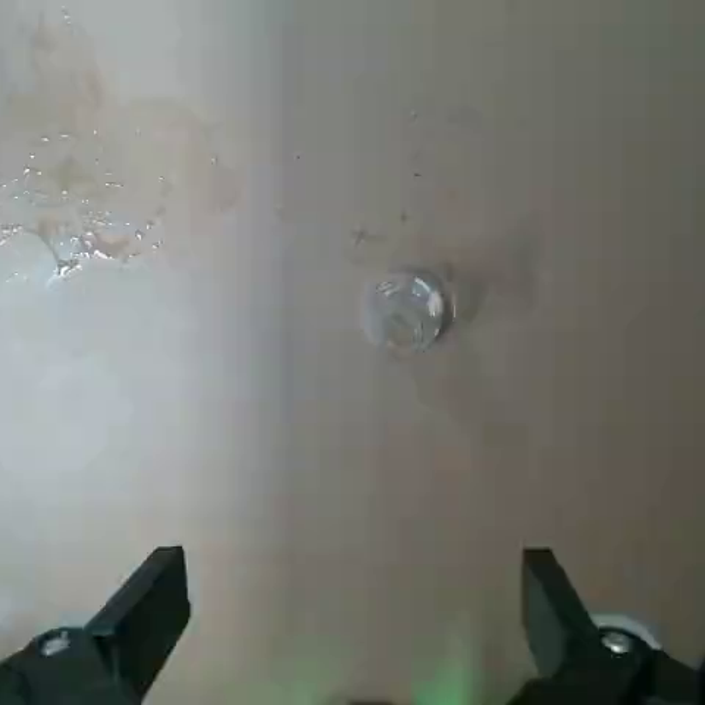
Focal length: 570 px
Work out how far left or right the flask located at (407, 309) is from the claw. Report lengths in centimetres. Positive means right. -> 2.5
How far is the flask located at (407, 309) in front of your fingers, counting only the direction they point? Report lengths in centimetres. -> 44.2
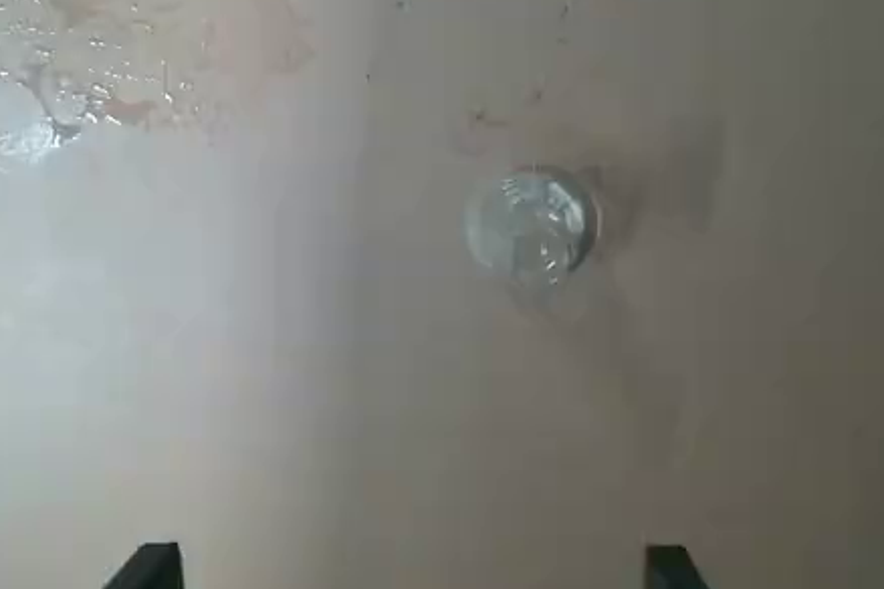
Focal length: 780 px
Work out how far left or right the flask is from the claw. Report lengths in centimetres. Positive means right. -> 5.7
How far is the flask in front of your fingers, counting only the direction they point? Report lengths in centimetres. -> 44.0
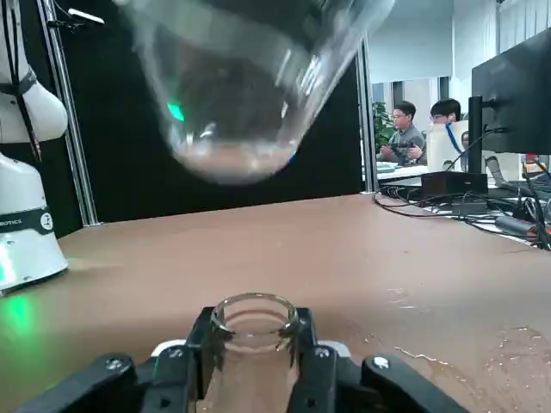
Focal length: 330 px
Work out how far left or right the conical flask located at (250, 370) is from the claw. Report lengths in centimetres. Count right as positive. -> -0.1
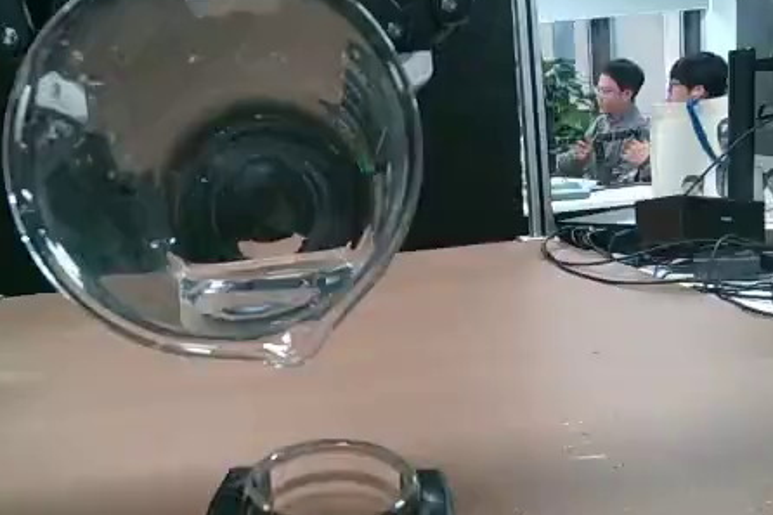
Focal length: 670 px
Work out how far left or right the little liquid located at (264, 292) is from the claw. Report lengths in centimetres. Use signs: + is right. -> -2.5
